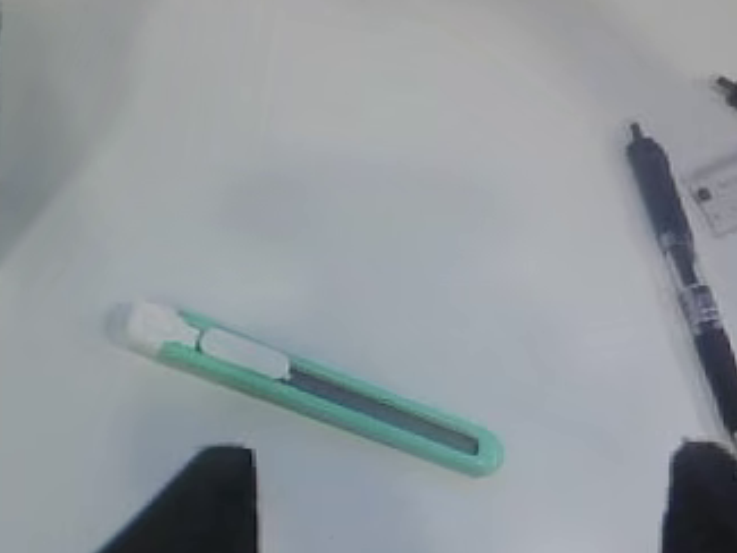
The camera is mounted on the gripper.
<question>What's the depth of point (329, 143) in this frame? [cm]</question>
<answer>That's 40.5 cm.</answer>
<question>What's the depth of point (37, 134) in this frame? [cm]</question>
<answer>That's 37.1 cm.</answer>
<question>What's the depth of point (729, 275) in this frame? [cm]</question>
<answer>That's 44.0 cm.</answer>
